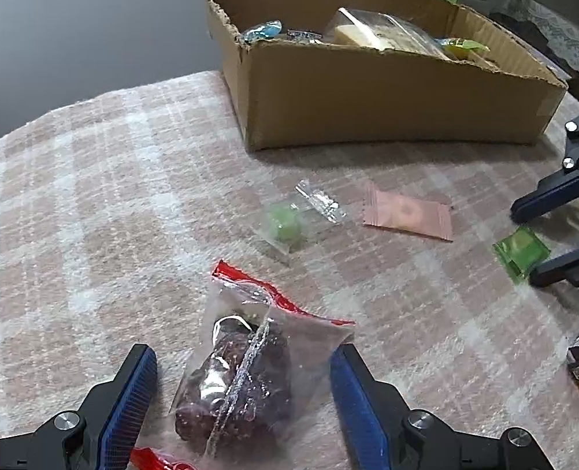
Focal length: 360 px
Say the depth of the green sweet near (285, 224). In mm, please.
The camera sees the green sweet near (285, 224) at a depth of 152 mm.
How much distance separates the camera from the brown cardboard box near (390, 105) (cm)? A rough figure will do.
The brown cardboard box near (390, 105) is at a depth of 18 cm.
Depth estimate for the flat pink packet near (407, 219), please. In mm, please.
The flat pink packet near (407, 219) sits 167 mm from the camera.
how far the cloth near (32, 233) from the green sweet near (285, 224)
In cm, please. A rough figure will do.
The segment joining the cloth near (32, 233) and the green sweet near (285, 224) has a length of 12 cm.
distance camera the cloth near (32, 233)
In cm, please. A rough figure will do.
The z-distance from the camera to the cloth near (32, 233) is 14 cm.
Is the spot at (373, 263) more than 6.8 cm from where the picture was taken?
Yes.
